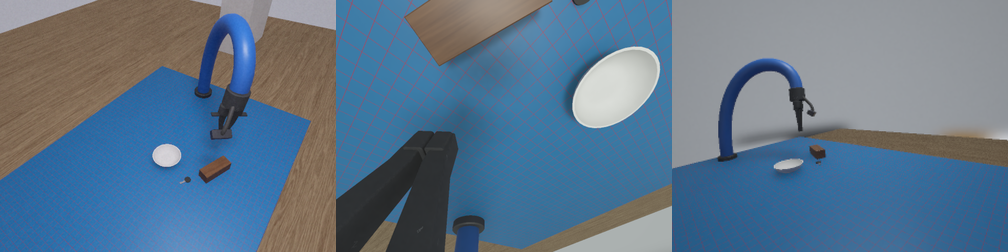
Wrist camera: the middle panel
### quick q: the surface at (575,195) farther from cam than the surface at (547,123)?
yes

### Please tell me the depth of the surface at (552,29) as seen from the camera. A rough figure will do. Answer in a sentence.
The z-distance from the camera to the surface at (552,29) is 163 millimetres.

### Is the block at (465,23) nearer the camera than the bowl at (615,87) is?
yes

### If you measured straight from the block at (465,23) to the bowl at (615,87) with a ruler, what would you get? A rough figure will do. Answer in a sentence.
As the crow flies, the block at (465,23) to the bowl at (615,87) is 217 millimetres.

### What distance separates the surface at (552,29) from the surface at (547,123)? A rough figure will do. Answer in a sentence.
In the real scene, the surface at (552,29) and the surface at (547,123) are separated by 133 millimetres, point to point.

### Let me check the distance from the surface at (364,74) to the surface at (575,195). A rough figure will do. Answer in a sentence.
As the crow flies, the surface at (364,74) to the surface at (575,195) is 491 millimetres.

